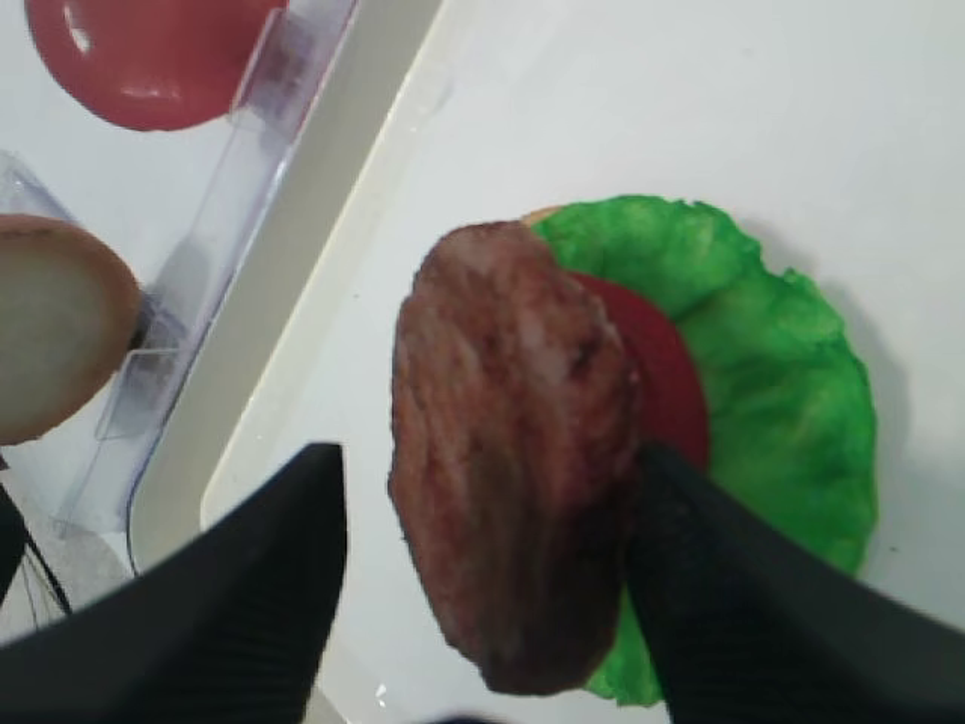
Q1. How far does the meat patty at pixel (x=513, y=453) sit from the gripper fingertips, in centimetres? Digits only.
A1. 1.5

